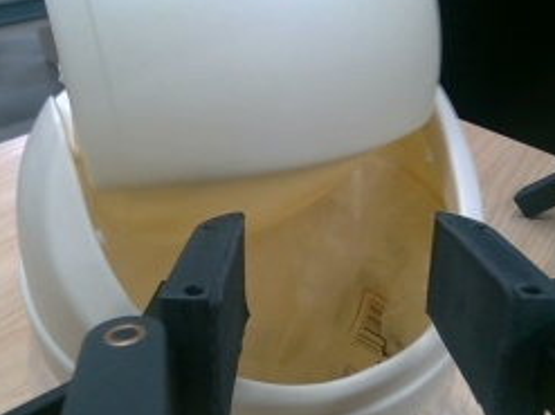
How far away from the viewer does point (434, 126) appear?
13.9 cm

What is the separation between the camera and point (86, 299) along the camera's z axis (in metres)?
0.10

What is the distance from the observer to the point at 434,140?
0.459ft

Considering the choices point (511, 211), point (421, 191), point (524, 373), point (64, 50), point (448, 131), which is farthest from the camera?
point (511, 211)

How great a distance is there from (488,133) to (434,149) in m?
0.39

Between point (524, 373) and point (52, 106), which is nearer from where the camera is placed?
point (524, 373)

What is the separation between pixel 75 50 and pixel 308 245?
13.0 cm

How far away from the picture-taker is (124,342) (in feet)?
0.21

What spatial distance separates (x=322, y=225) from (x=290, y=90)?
103mm

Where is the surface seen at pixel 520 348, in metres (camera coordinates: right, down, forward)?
(0.036, 0.021, 0.070)

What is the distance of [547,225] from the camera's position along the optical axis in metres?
0.37

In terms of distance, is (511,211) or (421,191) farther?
(511,211)

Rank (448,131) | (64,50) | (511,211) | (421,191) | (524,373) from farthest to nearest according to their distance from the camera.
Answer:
(511,211) > (421,191) > (448,131) > (64,50) > (524,373)

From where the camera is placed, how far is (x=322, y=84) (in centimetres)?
10.6

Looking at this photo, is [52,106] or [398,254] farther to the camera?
[398,254]

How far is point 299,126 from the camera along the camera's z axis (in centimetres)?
10.6

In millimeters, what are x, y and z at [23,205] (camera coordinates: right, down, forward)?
(-58, 0, 111)

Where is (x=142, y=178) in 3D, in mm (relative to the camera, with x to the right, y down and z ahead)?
(-28, -6, 102)

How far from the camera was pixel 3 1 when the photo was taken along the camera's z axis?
4.209ft

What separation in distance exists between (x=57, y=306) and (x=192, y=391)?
0.157 ft

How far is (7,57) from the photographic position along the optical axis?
1931 millimetres

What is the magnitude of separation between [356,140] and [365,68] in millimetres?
16
